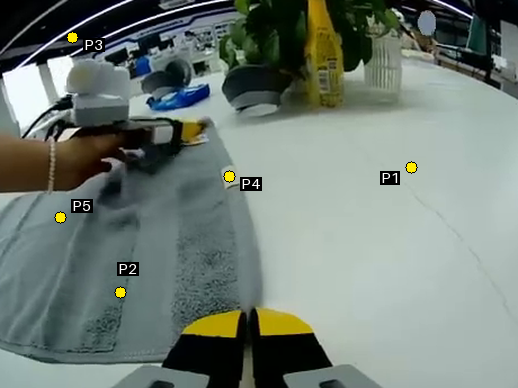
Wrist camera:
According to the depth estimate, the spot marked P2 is 14 cm from the camera.
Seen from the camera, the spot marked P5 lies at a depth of 23 cm.
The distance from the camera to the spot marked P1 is 21 cm.
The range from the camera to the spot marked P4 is 24 cm.
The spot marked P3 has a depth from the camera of 373 cm.
